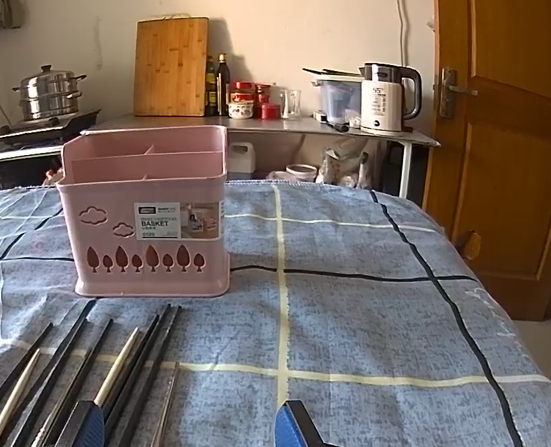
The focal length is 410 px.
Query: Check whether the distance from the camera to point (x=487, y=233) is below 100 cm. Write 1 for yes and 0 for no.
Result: 0
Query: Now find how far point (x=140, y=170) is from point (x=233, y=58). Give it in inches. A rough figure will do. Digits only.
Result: 58
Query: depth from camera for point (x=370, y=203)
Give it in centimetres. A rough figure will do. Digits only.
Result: 64
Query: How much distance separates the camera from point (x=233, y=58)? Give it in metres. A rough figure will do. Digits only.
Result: 1.68
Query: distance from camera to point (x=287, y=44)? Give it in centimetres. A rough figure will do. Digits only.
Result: 166
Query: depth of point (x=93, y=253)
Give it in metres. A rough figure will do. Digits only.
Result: 0.35
